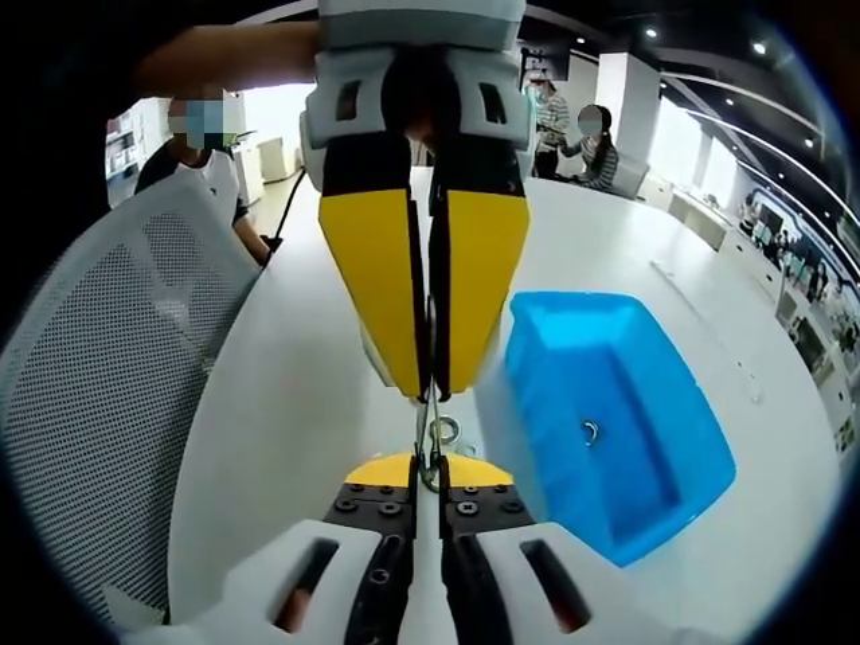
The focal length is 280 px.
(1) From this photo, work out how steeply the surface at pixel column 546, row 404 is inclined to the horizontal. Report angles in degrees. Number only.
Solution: 90
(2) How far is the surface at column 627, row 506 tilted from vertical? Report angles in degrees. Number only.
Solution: 89
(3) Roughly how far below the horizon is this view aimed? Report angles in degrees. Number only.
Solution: 43
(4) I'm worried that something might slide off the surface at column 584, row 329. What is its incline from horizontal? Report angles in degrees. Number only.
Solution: 83
